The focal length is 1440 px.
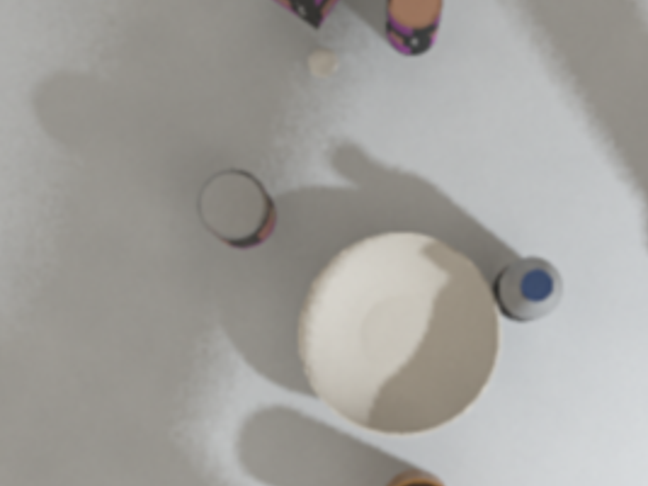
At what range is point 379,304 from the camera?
1458mm

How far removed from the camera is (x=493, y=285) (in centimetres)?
143.8

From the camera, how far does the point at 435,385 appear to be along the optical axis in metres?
1.442

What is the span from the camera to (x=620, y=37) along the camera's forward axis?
1.475 metres

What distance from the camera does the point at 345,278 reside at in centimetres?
143.9

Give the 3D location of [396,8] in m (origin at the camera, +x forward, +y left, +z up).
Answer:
(1.350, -0.068, 0.221)

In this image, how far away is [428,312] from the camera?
145.6 centimetres

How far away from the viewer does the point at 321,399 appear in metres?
1.393

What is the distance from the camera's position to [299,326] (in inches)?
55.09
